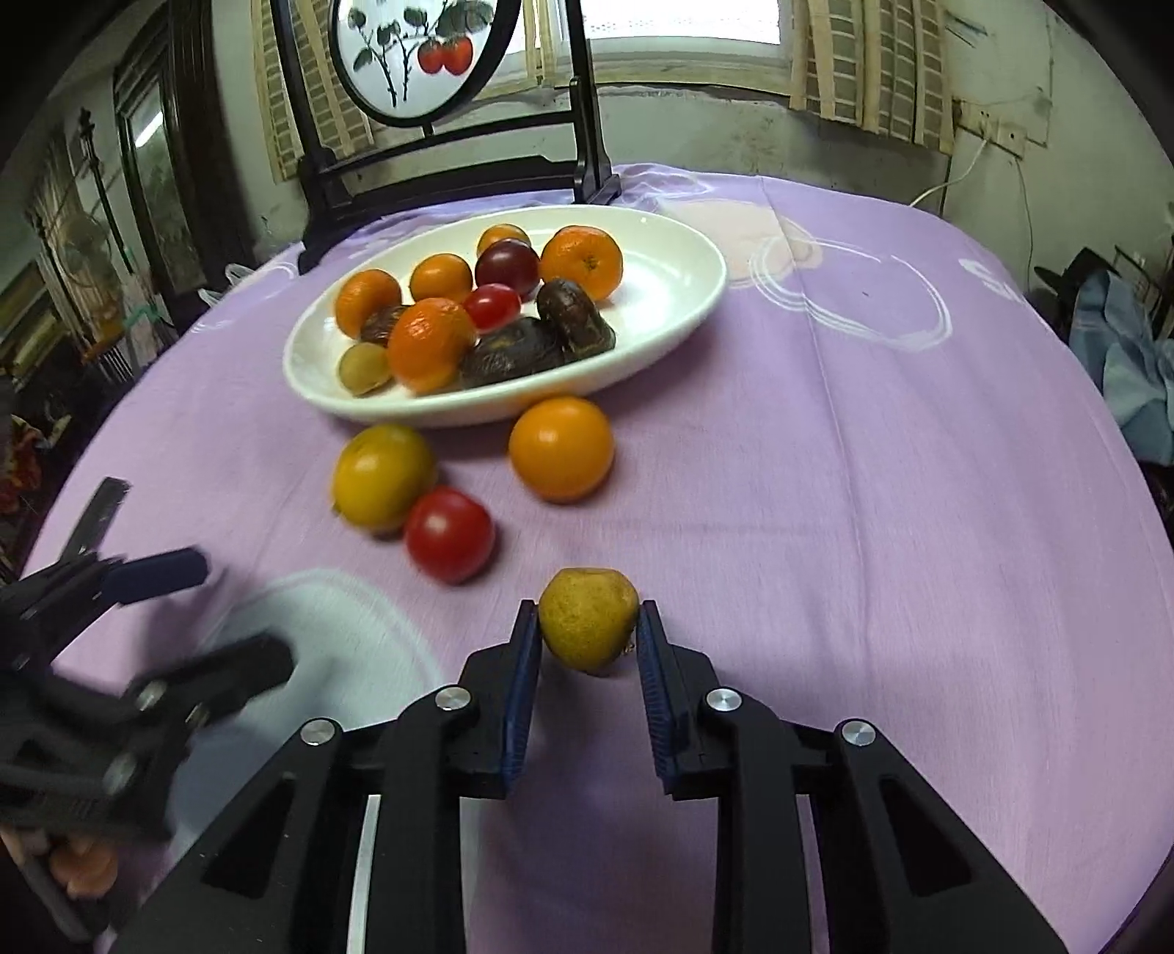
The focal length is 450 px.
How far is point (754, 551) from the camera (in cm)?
14.6
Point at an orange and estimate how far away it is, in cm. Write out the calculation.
Position in the image: (562, 448)
Opposite edges: (525, 486), (601, 411)
Apparent size = √((601 − 525)² + (486 − 411)²) = 107 px
Real size ≈ 3.7 cm
Distance = focal length × real size / apparent size = 450 × 3.7 / 107 = 15.6 cm
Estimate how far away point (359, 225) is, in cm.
46.5
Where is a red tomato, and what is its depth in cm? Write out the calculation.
Position in the image: (450, 534)
Opposite edges: (410, 511), (488, 562)
Apparent size = √((488 − 410)² + (562 − 511)²) = 93 px
Real size ≈ 3.0 cm
Distance = focal length × real size / apparent size = 450 × 3.0 / 93 = 14.5 cm
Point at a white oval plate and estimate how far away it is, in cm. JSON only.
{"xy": [676, 294], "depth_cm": 22.9}
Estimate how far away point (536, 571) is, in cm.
14.9
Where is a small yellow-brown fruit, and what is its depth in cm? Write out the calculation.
Position in the image: (588, 618)
Opposite edges: (571, 668), (600, 568)
Apparent size = √((600 − 571)² + (668 − 568)²) = 104 px
Real size ≈ 2.7 cm
Distance = focal length × real size / apparent size = 450 × 2.7 / 104 = 11.7 cm
